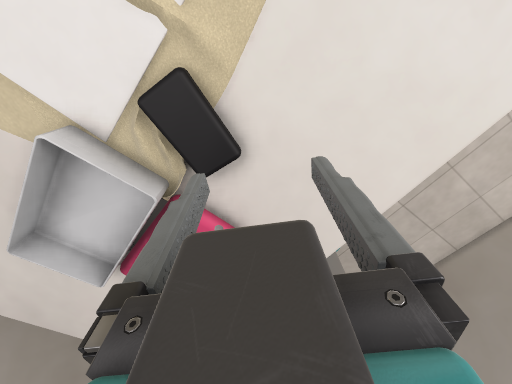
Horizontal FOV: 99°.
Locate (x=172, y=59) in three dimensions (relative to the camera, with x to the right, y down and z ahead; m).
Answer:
(-0.093, -0.147, 0.242)

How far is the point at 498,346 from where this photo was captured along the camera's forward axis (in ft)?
3.602

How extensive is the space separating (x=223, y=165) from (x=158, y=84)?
11.3 cm

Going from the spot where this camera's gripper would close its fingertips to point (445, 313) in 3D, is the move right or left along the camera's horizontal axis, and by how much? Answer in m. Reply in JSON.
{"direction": "right", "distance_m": 0.049}

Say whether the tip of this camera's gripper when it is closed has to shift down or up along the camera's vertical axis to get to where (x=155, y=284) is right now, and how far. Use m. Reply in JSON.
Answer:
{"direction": "down", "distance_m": 0.048}

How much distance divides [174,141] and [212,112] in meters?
0.058

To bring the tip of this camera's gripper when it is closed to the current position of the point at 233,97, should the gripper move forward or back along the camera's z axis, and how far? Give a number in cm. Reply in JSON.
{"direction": "forward", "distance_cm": 9.4}

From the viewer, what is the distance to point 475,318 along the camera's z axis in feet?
3.986

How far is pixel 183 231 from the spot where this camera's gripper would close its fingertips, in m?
0.076

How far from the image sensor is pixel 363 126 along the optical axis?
282mm

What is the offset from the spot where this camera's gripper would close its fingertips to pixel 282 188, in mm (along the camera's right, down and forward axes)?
(38, 8, 158)

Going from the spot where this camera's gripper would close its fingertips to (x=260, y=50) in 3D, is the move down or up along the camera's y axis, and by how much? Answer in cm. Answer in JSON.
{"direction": "up", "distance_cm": 14.3}

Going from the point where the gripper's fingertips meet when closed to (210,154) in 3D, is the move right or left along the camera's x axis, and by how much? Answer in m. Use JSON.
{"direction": "left", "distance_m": 0.059}

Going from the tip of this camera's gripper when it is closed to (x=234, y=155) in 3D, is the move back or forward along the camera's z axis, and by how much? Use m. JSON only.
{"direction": "forward", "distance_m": 0.106}

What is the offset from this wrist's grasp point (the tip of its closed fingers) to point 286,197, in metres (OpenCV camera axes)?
(0.045, 0.022, 0.166)

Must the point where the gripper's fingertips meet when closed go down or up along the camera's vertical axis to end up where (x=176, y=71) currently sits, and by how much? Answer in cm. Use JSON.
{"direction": "up", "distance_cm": 11.3}

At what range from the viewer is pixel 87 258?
1.235 ft

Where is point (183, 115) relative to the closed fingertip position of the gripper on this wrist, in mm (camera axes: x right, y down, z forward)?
(-85, -74, 80)

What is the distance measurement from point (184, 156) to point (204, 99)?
0.073 m

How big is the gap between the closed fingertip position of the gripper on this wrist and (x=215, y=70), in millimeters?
155
